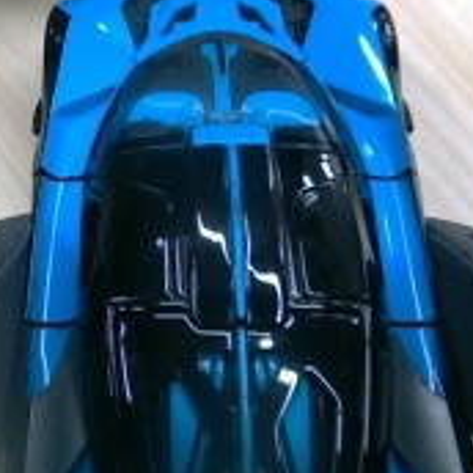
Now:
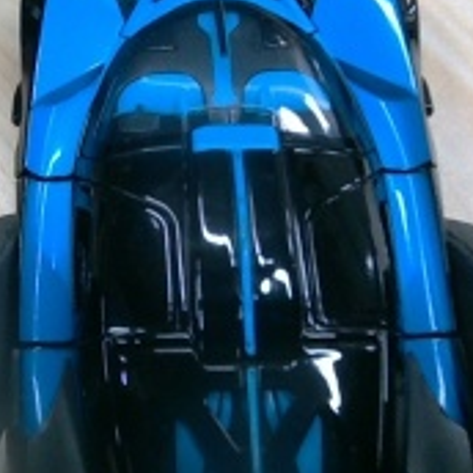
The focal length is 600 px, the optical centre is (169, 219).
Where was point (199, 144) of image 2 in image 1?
moved
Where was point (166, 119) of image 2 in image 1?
moved
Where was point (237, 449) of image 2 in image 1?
moved
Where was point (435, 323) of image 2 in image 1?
moved
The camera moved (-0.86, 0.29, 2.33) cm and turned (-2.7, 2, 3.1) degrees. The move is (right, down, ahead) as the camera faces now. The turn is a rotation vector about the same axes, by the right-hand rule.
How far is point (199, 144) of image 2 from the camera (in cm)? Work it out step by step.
Same point in image 1: it moved, so can't triangulate
Estimated depth: about 7.6 cm
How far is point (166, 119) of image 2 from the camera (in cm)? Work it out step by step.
Same point in image 1: it moved, so can't triangulate
Estimated depth: about 7.9 cm
